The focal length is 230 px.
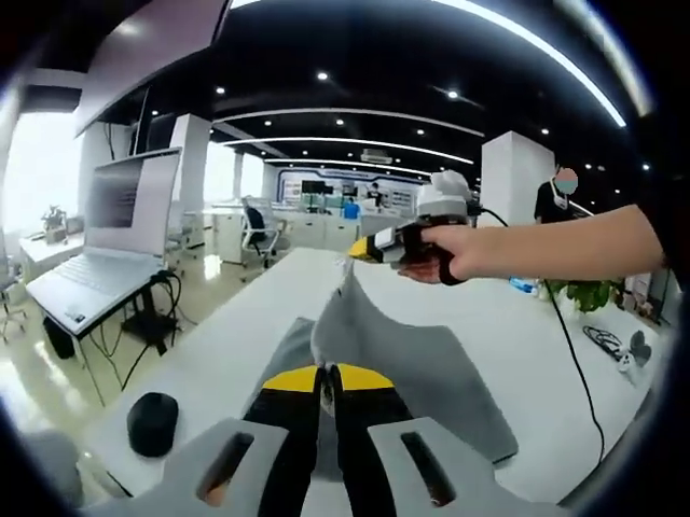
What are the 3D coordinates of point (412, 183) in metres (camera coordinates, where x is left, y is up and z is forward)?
(-1.904, 1.995, 5.355)

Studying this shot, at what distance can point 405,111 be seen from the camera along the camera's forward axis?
320.4 cm

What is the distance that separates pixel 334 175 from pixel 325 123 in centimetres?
141.0

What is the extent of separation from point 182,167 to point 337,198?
365.5 cm

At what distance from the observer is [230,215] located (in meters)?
3.08

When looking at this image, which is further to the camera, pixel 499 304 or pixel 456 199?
pixel 499 304

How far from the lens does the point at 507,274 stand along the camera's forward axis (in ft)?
0.62

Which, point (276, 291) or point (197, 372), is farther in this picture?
point (276, 291)

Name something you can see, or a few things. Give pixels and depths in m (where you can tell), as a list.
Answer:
- black mouse [153,422]
- grey towel [401,361]: 0.370 m
- black cable [575,360]
- white table [232,350]: 0.351 m
- laptop [102,242]

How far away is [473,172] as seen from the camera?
5119 mm

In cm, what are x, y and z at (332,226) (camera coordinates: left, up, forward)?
(5.9, 43.8, 280.5)

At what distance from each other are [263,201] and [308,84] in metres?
2.03

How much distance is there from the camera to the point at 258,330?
0.43 m

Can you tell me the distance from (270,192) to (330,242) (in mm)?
3539

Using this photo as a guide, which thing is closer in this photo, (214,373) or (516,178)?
(214,373)

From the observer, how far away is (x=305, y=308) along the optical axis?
1.789 feet

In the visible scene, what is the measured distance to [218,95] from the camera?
9.038ft

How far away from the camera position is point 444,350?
402 mm
